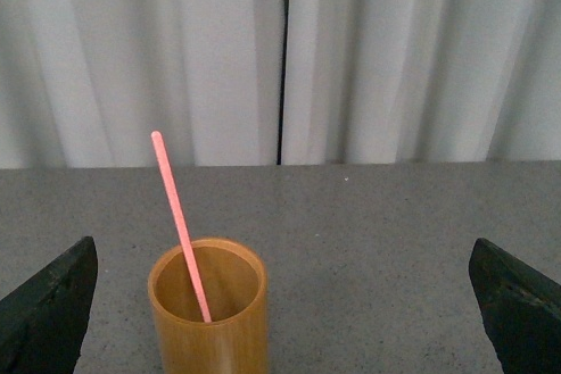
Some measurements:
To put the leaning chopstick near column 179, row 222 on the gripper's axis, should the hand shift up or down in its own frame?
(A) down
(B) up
A
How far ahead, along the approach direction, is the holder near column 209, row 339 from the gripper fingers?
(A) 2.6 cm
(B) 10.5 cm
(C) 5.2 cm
B
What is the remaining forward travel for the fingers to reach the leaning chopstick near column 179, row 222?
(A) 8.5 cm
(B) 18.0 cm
B
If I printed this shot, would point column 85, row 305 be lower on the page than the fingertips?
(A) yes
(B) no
A
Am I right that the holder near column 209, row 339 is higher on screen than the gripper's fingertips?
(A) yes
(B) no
B
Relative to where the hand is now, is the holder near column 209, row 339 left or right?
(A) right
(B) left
B
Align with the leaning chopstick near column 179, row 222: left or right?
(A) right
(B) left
B
